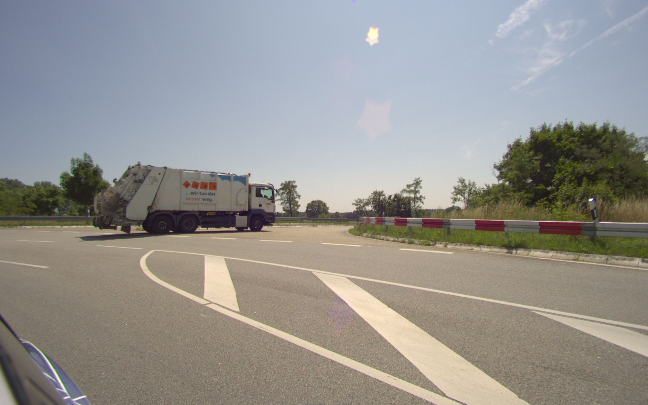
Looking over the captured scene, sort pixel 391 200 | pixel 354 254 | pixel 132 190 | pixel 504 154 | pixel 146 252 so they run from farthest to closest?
pixel 391 200 → pixel 504 154 → pixel 132 190 → pixel 146 252 → pixel 354 254

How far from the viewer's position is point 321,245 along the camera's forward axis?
11.2 m

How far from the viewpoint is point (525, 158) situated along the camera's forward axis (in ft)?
82.5

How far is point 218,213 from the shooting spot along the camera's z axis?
20020mm

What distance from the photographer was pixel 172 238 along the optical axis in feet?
51.1

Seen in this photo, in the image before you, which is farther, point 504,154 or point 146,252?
point 504,154

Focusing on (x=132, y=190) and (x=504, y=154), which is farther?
(x=504, y=154)

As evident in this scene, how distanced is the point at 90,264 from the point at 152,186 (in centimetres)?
909

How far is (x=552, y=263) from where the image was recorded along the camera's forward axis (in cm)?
705

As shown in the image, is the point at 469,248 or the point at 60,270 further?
the point at 469,248

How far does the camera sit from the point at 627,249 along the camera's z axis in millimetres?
7210

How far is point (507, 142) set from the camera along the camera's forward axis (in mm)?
30061

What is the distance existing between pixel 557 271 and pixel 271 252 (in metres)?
6.96

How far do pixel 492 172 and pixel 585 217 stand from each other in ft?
86.6

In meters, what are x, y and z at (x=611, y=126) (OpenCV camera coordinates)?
(22.39, -5.59, 25.81)

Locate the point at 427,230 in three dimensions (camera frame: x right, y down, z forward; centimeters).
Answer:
(404, 105, 1258)

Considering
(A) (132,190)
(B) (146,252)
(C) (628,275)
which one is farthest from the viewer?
(A) (132,190)

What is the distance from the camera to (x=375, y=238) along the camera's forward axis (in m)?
14.5

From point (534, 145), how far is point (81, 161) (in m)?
41.9

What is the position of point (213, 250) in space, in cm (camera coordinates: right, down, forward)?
(-338, 154, 1077)

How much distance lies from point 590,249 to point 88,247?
50.9 ft

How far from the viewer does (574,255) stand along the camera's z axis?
295 inches

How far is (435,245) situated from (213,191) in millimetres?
12999
